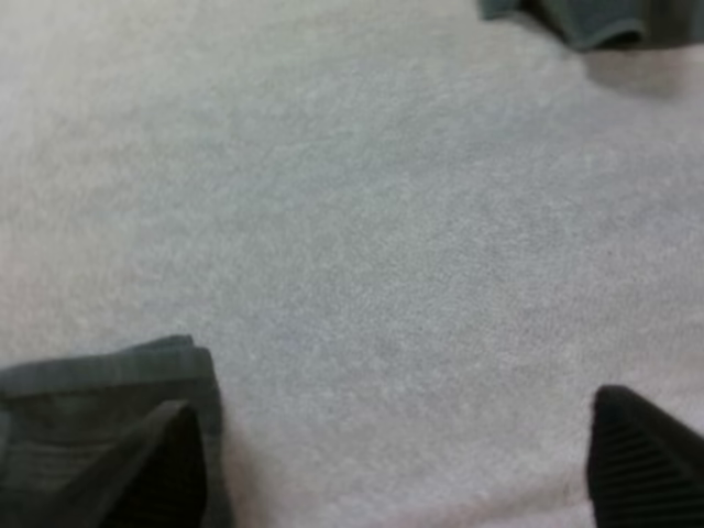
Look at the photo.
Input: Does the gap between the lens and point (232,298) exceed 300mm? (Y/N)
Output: Y.
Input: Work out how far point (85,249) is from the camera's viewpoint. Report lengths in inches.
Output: 16.9
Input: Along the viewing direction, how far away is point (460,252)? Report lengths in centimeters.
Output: 45.7
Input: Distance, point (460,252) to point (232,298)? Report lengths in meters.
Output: 0.155
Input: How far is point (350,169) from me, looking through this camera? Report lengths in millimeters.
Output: 474
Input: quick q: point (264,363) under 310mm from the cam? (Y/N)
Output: N.
